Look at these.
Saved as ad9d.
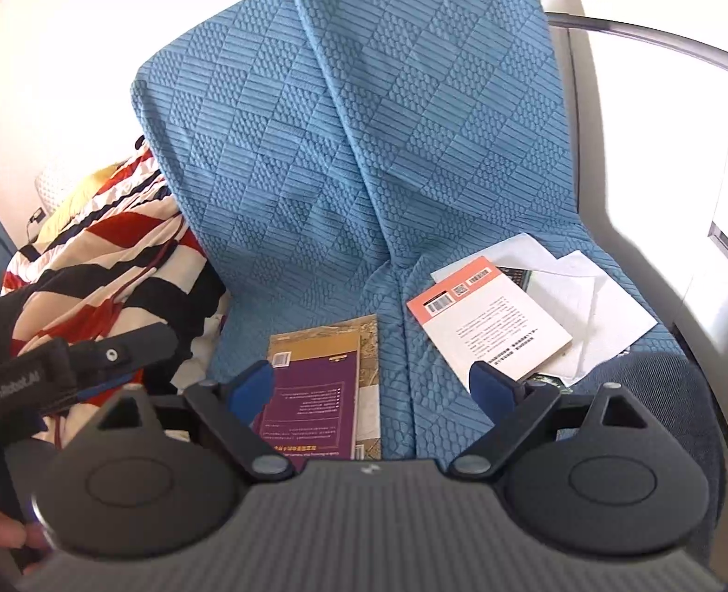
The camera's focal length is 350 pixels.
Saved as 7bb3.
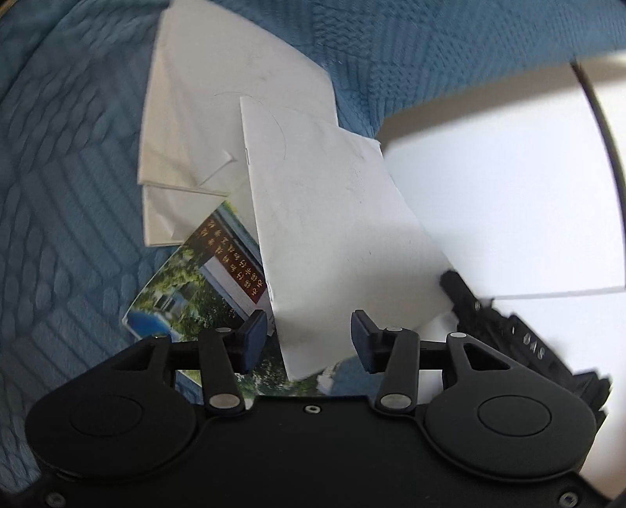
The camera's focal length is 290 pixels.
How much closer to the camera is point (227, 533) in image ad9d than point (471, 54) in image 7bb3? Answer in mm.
197 millimetres.
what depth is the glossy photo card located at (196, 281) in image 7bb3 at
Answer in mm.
~145 millimetres.
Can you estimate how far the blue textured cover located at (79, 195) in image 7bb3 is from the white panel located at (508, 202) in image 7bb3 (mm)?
~441 millimetres.
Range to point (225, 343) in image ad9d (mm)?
~638 millimetres.
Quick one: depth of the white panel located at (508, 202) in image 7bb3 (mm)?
~329 millimetres.
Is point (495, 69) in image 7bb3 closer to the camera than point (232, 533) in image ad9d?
No.
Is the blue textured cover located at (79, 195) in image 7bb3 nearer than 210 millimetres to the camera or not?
Yes.
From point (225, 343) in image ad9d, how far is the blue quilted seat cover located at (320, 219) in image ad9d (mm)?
~310 millimetres.
